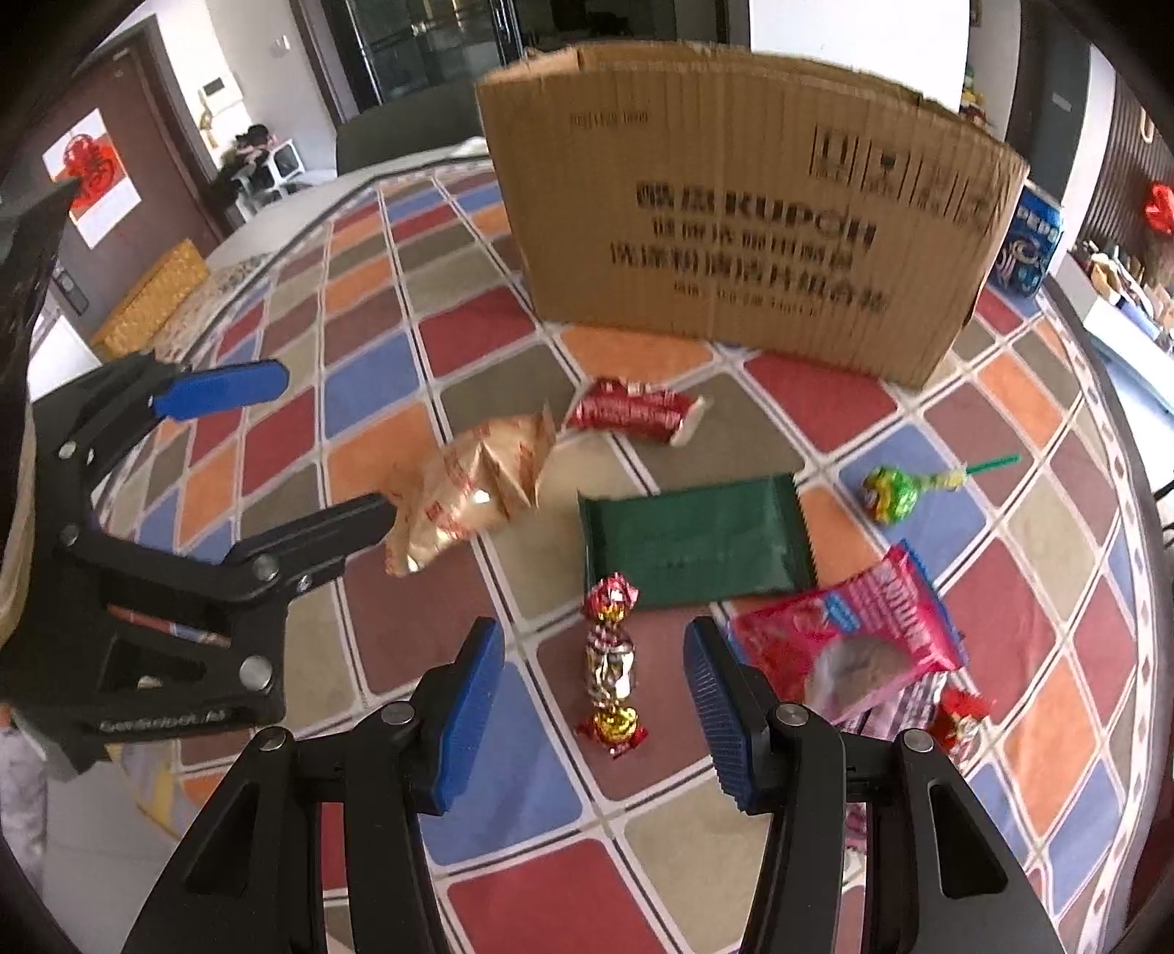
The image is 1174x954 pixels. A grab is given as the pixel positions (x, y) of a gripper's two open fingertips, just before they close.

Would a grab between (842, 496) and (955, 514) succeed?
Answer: Yes

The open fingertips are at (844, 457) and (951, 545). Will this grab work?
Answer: Yes

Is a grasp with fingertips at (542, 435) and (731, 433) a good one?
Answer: No

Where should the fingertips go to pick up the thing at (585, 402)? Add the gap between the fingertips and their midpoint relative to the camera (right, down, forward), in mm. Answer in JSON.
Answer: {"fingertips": [[563, 385], [712, 465]], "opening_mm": 85, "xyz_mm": [18, -38, 204]}

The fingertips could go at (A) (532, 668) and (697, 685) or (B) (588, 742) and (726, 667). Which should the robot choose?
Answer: A

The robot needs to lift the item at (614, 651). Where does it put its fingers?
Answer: [[556, 677], [668, 669]]

